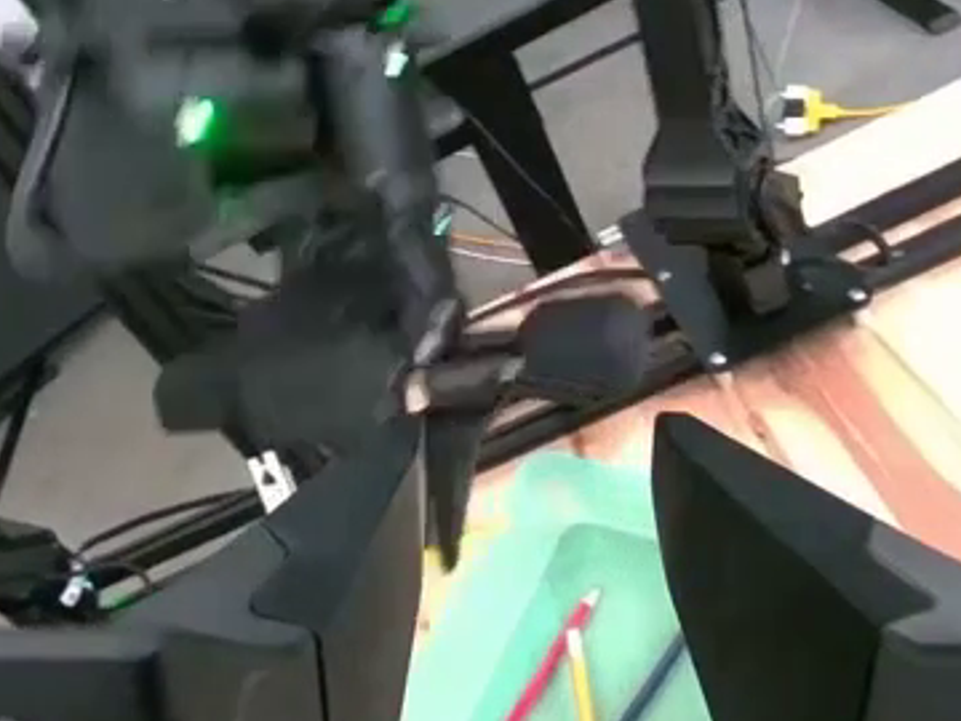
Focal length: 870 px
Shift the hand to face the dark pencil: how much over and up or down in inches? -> 3.6 to the right, then 12.8 down
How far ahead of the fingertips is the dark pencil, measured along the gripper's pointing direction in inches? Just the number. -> 11.1
